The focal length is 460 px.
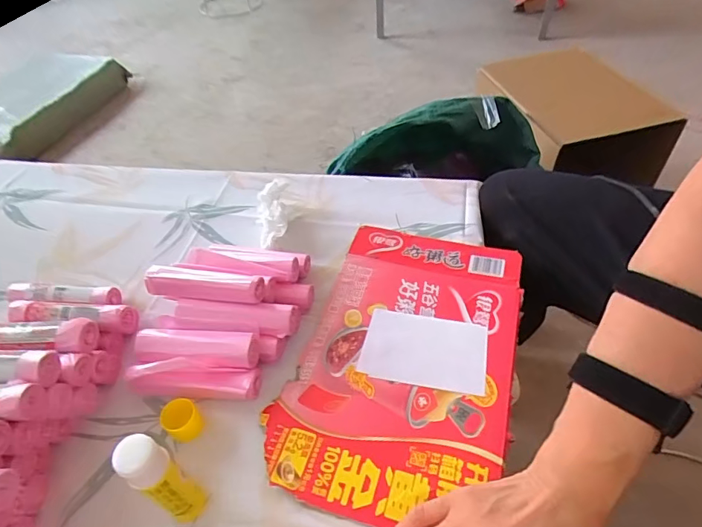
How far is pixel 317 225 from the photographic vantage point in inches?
23.09

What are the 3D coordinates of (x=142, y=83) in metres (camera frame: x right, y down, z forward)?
(-0.834, -0.718, 1.847)

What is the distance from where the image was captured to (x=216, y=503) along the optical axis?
0.38 meters

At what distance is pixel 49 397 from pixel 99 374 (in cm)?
5.5

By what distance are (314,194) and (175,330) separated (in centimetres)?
26.8

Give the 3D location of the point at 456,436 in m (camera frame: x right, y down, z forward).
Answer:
(0.091, 0.149, 0.396)

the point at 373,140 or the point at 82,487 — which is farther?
the point at 373,140

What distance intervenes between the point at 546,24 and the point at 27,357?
1.93 meters

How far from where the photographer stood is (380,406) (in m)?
0.42

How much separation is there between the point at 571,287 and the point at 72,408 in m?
0.53

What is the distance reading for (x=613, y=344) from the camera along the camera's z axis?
0.961 ft

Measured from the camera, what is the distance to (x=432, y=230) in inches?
22.46

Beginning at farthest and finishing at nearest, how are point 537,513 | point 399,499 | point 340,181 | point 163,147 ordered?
point 163,147 → point 340,181 → point 399,499 → point 537,513

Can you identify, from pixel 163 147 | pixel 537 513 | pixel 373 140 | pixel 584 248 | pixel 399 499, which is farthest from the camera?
pixel 163 147

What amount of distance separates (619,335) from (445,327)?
19.7 cm

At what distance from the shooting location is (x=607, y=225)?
511mm

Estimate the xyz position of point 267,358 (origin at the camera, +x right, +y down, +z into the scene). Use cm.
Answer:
(-8.1, 9.2, 44.8)

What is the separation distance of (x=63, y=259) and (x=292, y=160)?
0.97 meters

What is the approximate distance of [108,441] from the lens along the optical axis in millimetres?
417

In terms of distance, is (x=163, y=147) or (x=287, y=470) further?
(x=163, y=147)

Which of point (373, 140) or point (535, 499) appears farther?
point (373, 140)

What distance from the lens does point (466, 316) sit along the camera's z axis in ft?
1.57

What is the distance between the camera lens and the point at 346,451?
393 mm
